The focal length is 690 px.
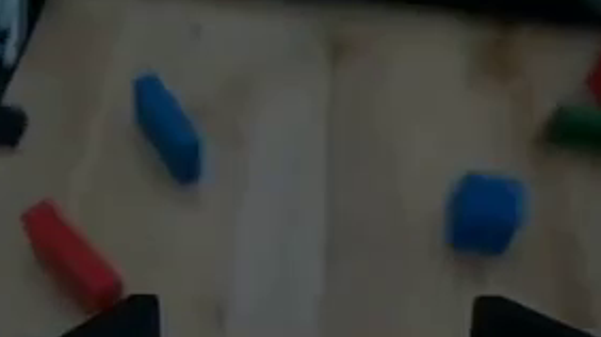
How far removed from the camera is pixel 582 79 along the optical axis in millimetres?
497

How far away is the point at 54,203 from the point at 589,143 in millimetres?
321

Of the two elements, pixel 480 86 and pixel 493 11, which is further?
pixel 493 11

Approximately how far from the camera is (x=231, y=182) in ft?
1.280

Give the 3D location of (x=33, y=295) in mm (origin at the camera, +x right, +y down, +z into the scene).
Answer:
(-130, 61, 325)

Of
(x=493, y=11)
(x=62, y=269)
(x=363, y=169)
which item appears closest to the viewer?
(x=62, y=269)

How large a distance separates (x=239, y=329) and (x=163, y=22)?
0.241 metres

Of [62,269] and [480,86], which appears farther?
[480,86]

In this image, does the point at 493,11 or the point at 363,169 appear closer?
the point at 363,169

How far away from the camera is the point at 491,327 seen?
0.099 metres

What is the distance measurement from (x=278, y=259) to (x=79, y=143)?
135 mm

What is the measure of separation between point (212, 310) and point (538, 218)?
0.197 metres

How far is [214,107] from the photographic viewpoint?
1.404ft

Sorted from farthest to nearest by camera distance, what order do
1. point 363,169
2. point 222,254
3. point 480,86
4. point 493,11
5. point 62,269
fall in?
point 493,11 > point 480,86 > point 363,169 > point 222,254 > point 62,269

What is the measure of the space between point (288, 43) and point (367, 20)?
0.222 ft

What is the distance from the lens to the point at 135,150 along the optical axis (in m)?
0.396

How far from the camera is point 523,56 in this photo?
0.505 metres

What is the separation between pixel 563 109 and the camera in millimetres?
440

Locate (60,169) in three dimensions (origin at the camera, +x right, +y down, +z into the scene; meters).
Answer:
(-0.134, 0.001, 0.379)

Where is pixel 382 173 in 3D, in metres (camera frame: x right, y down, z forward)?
(0.047, 0.004, 0.412)

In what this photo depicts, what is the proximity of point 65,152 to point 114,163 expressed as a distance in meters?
0.029

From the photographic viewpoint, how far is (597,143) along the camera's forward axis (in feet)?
1.450

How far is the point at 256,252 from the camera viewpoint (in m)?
0.361
